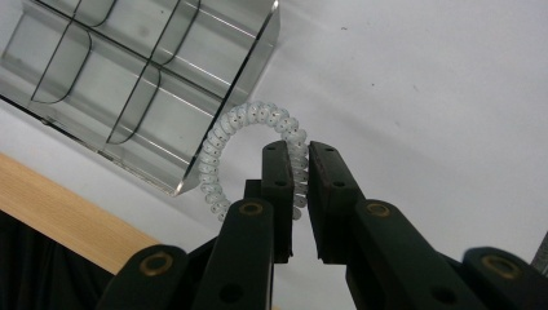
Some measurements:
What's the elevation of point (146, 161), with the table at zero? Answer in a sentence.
It's 0 mm up.
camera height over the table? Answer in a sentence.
The camera is at 196 mm.
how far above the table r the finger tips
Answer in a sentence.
The drop is 83 mm.
